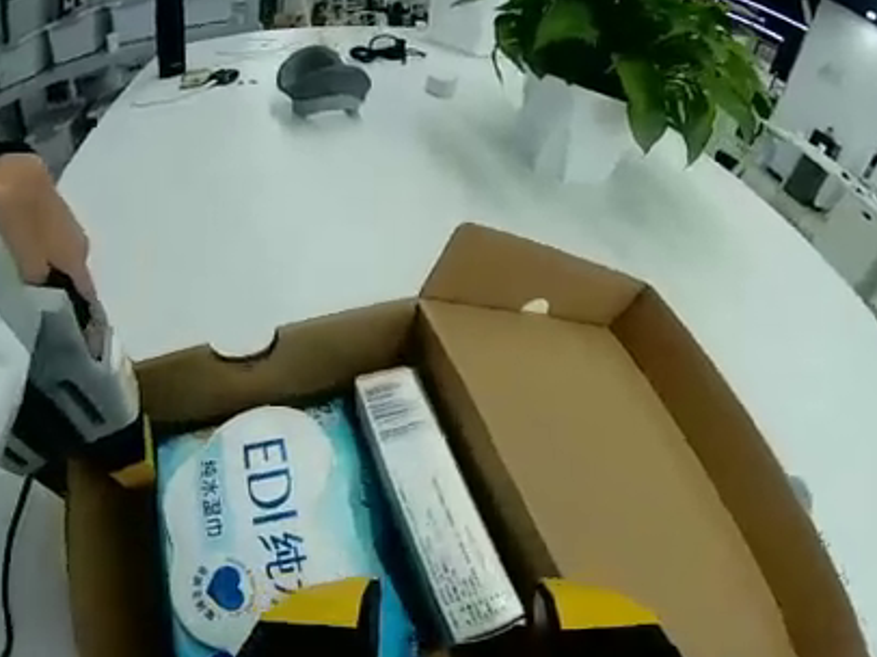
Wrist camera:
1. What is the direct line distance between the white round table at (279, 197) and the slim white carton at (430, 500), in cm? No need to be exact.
~35 cm
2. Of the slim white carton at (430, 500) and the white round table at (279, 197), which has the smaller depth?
The slim white carton.
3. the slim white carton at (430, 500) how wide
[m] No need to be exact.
Maybe 0.03 m.
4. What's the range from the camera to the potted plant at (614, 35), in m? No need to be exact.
I'd say 0.33 m.
